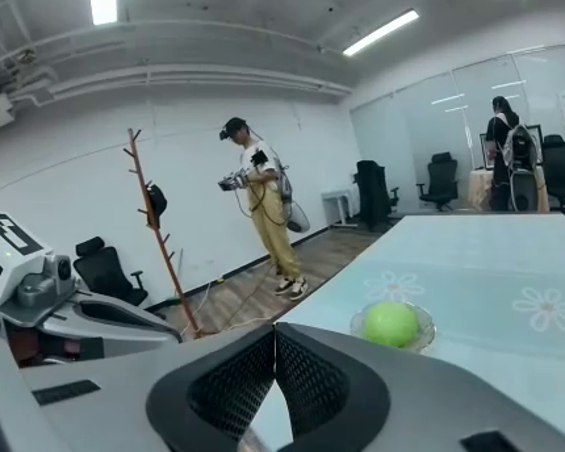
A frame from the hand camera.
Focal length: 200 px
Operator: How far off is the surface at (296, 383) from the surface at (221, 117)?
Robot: approx. 3.32 meters
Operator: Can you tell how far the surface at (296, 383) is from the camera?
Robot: approx. 0.08 meters
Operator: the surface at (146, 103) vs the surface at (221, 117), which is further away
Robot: the surface at (221, 117)
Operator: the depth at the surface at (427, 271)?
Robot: approx. 0.50 meters
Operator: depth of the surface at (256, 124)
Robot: approx. 3.06 meters
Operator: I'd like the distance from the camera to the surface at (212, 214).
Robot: approx. 2.73 meters
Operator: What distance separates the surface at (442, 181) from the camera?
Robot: approx. 2.75 meters
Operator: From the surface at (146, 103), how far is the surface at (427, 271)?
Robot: approx. 3.39 meters
